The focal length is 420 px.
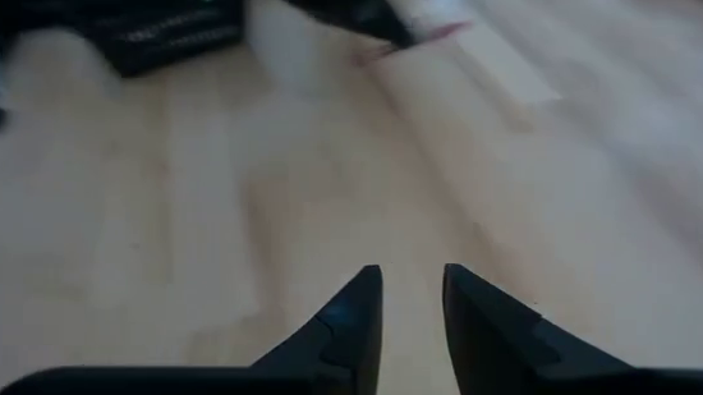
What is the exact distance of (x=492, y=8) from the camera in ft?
1.460

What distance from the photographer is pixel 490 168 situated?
0.951 ft

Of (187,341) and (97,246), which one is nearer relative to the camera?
(187,341)

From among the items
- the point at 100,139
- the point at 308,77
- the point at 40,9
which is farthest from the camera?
the point at 40,9

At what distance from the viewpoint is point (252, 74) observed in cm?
38.4

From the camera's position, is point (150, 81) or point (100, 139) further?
point (150, 81)

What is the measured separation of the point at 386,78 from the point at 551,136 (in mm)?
147

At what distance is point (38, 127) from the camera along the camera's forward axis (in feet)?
1.155

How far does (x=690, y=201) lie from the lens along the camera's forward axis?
259mm

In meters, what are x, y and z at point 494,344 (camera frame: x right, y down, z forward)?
(0.024, 0.025, 0.069)

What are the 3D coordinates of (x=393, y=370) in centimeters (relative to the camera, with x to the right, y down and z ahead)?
(2.1, 8.6, 20.3)

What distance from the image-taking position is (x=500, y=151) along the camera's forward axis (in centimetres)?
30.0

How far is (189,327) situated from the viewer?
226mm

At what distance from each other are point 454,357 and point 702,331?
198 mm

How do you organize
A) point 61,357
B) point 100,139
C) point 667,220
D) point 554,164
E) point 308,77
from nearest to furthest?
point 61,357, point 667,220, point 554,164, point 100,139, point 308,77

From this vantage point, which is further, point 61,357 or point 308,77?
point 308,77

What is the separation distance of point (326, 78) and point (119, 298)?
237mm

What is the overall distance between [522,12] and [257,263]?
383mm

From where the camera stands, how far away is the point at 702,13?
1.361 feet

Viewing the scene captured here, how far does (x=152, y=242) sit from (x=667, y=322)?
30.0cm

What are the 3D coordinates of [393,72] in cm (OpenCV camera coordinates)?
(3.8, -11.2, 37.5)

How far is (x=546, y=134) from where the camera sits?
30.8 cm

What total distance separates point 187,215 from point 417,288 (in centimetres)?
15.8
